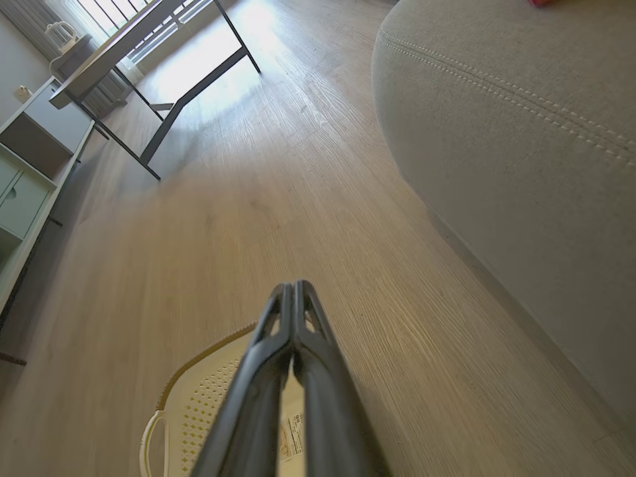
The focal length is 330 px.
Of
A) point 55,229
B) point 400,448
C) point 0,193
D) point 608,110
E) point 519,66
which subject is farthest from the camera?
point 55,229

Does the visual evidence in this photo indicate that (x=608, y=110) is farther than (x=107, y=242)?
No

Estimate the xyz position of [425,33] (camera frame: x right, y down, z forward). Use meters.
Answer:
(0.105, -0.201, 0.324)

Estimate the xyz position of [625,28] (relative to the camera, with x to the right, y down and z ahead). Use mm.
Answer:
(173, -118, 187)

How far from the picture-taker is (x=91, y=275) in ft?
3.802

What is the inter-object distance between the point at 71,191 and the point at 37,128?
1.553 feet

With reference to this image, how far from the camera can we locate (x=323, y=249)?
2.282ft

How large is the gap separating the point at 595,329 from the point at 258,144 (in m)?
1.024

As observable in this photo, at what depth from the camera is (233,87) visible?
1546 mm

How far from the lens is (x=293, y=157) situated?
95.1 cm

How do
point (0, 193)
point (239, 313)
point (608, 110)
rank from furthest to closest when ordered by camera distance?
point (0, 193)
point (239, 313)
point (608, 110)

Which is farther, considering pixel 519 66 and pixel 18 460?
pixel 18 460

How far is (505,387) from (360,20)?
52.92 inches

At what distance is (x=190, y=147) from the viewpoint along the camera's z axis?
1385 millimetres

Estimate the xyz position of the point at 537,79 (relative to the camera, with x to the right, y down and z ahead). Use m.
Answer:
(0.142, -0.103, 0.219)

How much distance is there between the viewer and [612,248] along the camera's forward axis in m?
0.199

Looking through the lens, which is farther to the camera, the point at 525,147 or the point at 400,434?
the point at 400,434

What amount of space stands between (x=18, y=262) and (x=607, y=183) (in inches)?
65.91

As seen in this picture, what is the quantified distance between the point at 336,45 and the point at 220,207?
0.793m

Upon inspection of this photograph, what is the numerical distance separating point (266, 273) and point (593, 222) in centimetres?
60.4

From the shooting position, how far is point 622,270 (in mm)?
199

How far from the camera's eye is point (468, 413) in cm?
42.3

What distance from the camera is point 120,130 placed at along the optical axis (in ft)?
7.024
